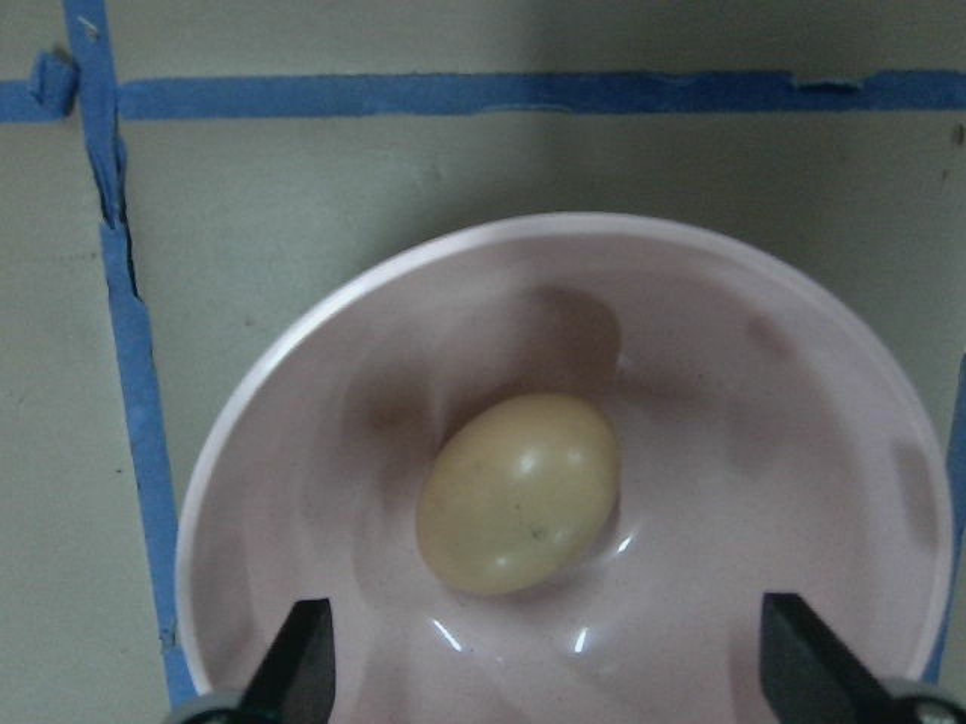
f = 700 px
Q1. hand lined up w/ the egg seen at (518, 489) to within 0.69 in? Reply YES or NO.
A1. NO

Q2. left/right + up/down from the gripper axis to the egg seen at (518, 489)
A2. left: 0.2 in, then up: 1.1 in

